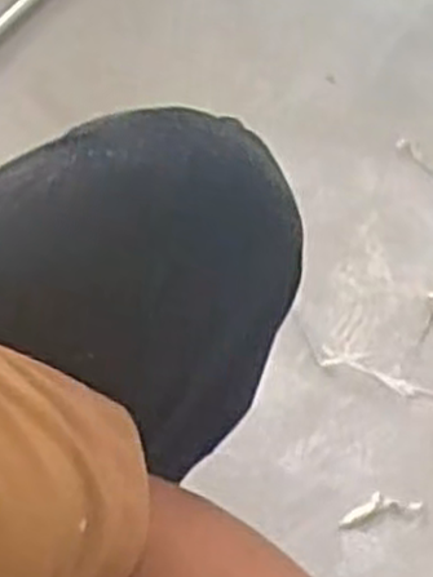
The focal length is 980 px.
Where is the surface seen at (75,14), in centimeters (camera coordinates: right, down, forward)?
(-15.0, -29.1, 102.6)

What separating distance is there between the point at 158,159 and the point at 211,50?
0.62 meters

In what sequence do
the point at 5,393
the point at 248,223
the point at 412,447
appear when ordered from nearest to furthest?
the point at 5,393, the point at 248,223, the point at 412,447

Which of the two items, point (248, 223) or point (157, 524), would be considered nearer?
point (157, 524)

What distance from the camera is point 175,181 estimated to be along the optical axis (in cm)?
41.4

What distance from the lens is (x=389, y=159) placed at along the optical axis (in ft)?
3.20

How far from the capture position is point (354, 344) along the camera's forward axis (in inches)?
35.77

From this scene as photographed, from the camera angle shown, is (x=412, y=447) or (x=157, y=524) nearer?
(x=157, y=524)

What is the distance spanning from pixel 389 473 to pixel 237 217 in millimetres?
485

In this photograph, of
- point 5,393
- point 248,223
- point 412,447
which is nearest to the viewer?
point 5,393

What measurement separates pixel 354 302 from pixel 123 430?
1.828 ft

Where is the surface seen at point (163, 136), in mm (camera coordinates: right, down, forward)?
(-23, -64, 411)

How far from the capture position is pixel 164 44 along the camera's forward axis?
1012mm

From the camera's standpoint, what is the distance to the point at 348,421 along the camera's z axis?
0.87 metres

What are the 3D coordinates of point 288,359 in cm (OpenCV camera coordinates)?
(6.4, 6.3, 88.2)

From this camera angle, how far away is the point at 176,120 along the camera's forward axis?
42.0 cm

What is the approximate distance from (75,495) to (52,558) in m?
0.02

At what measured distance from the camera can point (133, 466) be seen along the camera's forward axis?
1.275 ft

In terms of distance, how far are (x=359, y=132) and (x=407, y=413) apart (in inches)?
11.25

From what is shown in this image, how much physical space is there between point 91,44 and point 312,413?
453 millimetres

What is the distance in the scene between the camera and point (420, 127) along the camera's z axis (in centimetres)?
98.1

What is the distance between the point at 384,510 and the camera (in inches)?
32.99
